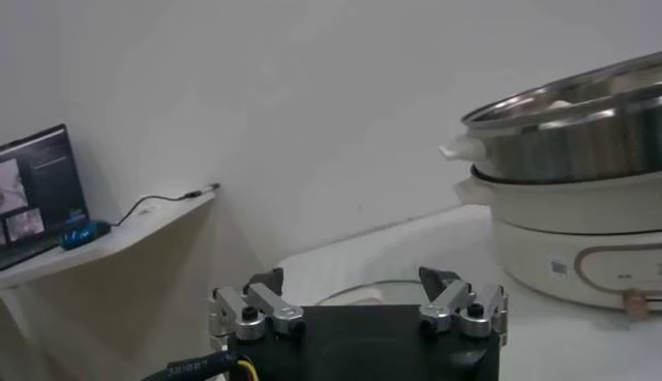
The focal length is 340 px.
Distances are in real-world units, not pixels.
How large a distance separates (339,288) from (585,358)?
13.87 inches

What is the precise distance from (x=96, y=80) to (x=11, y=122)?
0.250 meters

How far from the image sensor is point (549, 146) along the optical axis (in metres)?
0.317

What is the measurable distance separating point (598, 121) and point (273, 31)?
2.034ft

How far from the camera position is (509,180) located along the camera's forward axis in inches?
14.60

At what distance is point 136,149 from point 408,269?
0.673 metres

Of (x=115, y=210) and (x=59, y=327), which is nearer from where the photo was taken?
(x=115, y=210)

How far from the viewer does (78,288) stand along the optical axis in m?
0.895

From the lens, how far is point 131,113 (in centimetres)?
77.5

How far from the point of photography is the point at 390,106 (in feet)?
2.396

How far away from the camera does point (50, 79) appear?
0.772 meters

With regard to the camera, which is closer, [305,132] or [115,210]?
[305,132]

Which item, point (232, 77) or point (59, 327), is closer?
point (232, 77)

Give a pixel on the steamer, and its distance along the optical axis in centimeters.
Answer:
[579,135], 29.6 centimeters

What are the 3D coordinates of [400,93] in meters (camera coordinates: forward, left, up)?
(0.722, -0.141, 0.212)

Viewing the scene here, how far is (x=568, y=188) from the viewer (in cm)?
31.6

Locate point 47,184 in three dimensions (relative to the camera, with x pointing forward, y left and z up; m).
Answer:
(0.797, 0.681, 0.021)

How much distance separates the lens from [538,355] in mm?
327
